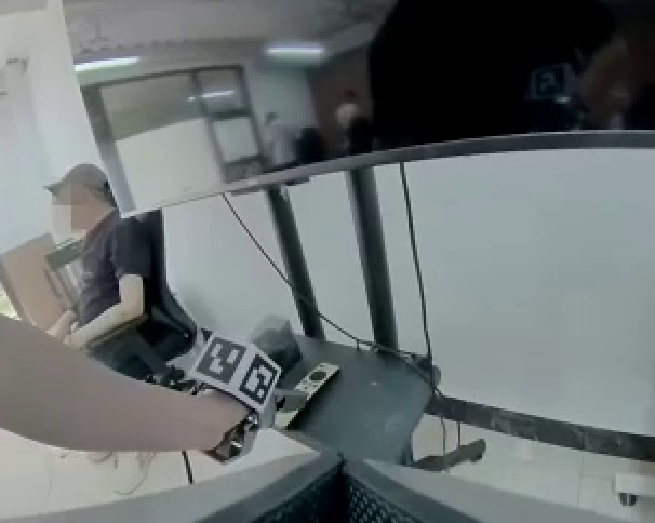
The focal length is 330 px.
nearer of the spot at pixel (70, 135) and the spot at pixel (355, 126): The spot at pixel (355, 126).
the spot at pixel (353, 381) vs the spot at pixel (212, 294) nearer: The spot at pixel (353, 381).
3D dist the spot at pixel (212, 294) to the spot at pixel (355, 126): 67.7 in.
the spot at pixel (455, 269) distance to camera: 36.5 in.
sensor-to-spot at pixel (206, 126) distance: 18.8 in.
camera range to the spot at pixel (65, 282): 102.5 in.
